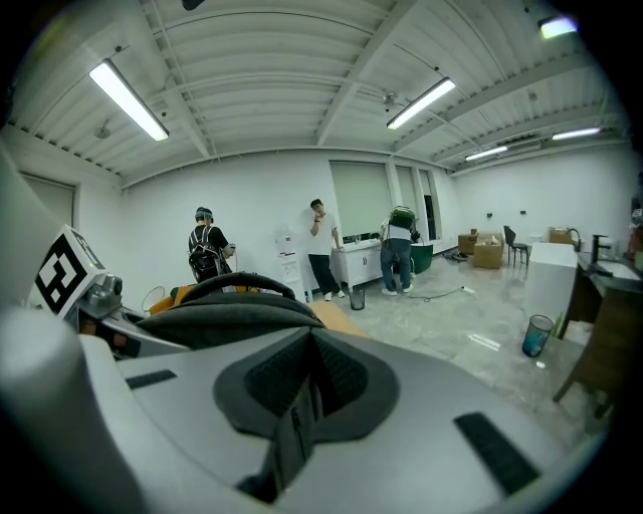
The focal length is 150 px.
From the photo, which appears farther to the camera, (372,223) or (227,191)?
(372,223)

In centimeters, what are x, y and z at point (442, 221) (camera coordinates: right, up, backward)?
(356.2, 103.6, -348.0)

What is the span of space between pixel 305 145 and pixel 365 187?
1438 mm

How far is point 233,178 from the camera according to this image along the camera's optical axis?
2064 millimetres

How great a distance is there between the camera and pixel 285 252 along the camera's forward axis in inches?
86.09

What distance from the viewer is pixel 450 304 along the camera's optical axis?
1.40 meters

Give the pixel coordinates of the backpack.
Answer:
(216, 311)

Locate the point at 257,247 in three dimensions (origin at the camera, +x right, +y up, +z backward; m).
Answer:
(-0.899, 0.166, -2.268)

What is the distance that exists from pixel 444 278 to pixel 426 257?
0.67m

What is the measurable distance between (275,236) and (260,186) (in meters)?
0.88

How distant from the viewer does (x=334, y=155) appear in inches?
98.85

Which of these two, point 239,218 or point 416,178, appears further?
point 416,178

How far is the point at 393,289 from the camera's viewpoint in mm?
2026

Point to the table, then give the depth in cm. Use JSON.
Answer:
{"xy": [338, 319], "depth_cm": 100.7}

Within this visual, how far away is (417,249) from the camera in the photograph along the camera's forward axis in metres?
2.46

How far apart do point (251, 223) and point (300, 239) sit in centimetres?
81.5

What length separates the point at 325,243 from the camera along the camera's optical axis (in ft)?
7.52

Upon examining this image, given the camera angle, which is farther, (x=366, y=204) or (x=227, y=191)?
(x=366, y=204)

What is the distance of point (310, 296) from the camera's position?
2.27m
